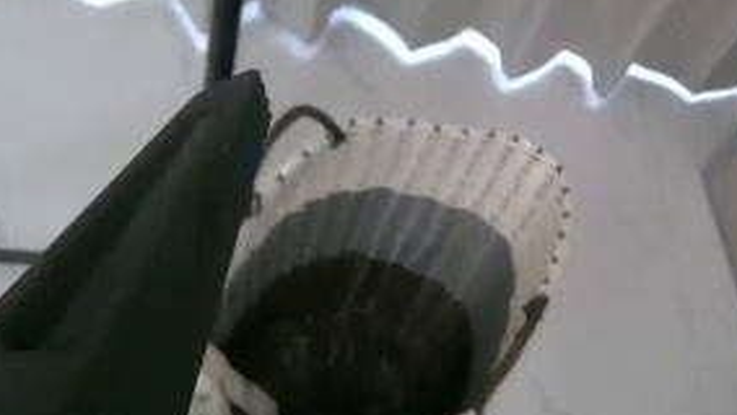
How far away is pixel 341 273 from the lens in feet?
4.00

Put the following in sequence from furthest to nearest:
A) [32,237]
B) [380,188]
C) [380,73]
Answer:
[380,73]
[32,237]
[380,188]

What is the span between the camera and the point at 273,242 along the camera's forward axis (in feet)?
3.48

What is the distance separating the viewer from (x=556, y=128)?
5.165 feet

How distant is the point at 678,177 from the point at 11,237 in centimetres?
114.2

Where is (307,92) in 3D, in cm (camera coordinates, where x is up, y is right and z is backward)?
(20.9, -10.4, -152.3)

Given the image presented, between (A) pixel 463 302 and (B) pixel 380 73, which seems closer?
(A) pixel 463 302

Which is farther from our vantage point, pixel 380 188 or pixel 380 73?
pixel 380 73

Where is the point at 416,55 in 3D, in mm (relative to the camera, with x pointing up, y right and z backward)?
(293, 94, -1600)

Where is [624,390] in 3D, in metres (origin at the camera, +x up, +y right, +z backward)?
(-0.297, 0.415, -1.341)

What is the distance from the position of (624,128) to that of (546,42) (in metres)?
0.23

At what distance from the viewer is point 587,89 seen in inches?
64.11

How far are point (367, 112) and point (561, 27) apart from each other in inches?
15.82

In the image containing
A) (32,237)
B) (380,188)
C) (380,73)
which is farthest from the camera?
(380,73)

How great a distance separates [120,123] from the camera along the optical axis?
4.663ft

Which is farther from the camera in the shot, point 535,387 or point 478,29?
point 478,29

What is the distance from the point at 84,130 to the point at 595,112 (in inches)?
35.92

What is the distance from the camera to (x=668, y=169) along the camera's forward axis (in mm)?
1574

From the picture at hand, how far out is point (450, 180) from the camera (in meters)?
1.05

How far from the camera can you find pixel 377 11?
1.56 metres

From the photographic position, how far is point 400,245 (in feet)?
3.84

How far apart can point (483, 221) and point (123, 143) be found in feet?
2.04

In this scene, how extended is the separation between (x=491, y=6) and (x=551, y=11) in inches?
4.50
